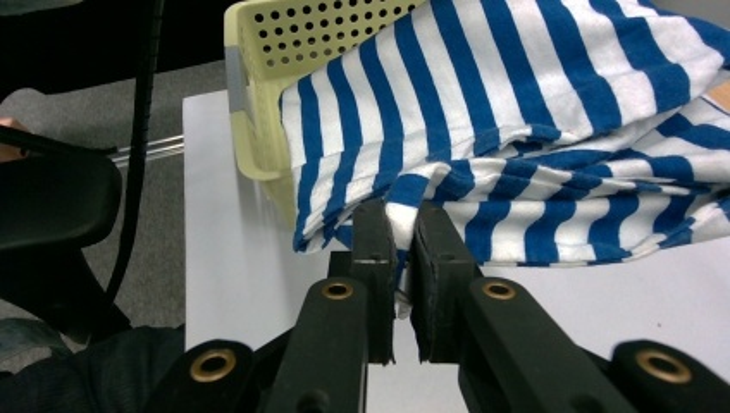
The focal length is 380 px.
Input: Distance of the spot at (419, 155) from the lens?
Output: Depth: 5.3 inches.
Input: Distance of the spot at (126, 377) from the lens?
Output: Depth: 12.3 inches.
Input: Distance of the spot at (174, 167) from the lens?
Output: Depth: 47.2 inches.
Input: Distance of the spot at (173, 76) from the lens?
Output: Depth: 57.3 inches.
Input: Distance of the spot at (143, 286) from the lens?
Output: Depth: 38.4 inches.
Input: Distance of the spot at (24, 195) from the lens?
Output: Depth: 10.9 inches.
